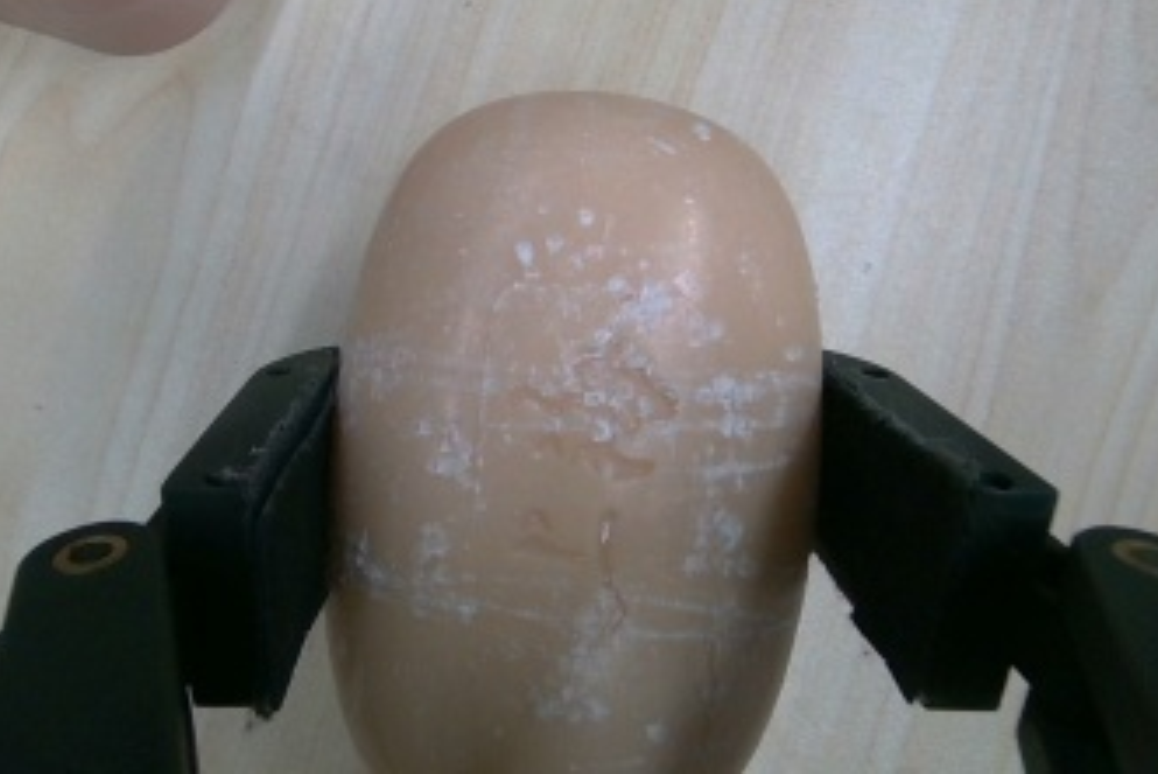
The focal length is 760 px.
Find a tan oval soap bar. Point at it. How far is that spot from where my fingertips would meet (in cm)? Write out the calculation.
Where the fingertips would meet: pixel (565, 404), depth ≈ 11.4 cm
Tan oval soap bar: pixel (579, 450), depth ≈ 7.4 cm
Ahead = object depth - fingertip depth = 7.4 - 11.4 = -4.0 cm
Right of the fingertips ≈ -0.2 cm
Down from the fingertips ≈ 0.2 cm
Distance = √(ahead² + right² + down²) = √((-4.0)² + (-0.2)² + 0.2²) = 4.0 cm
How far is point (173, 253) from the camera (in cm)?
13.5
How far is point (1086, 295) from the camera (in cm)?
13.5
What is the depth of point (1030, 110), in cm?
13.7
